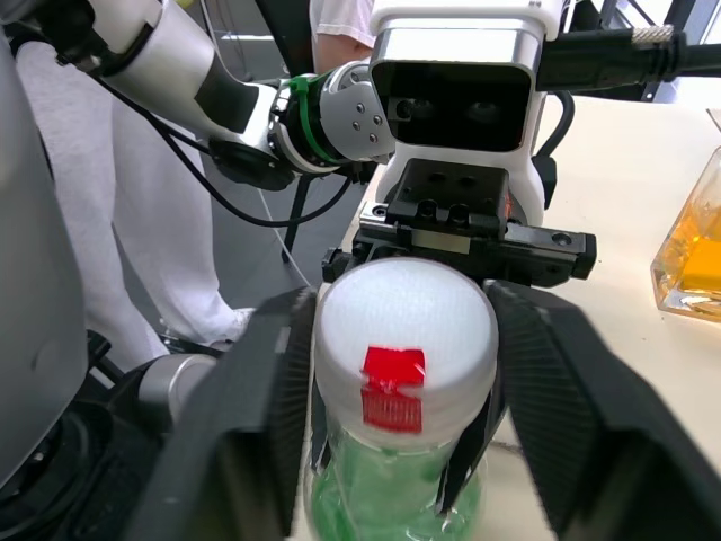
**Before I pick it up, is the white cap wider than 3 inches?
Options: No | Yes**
No

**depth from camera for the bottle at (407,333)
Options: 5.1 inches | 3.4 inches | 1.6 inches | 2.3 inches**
3.4 inches

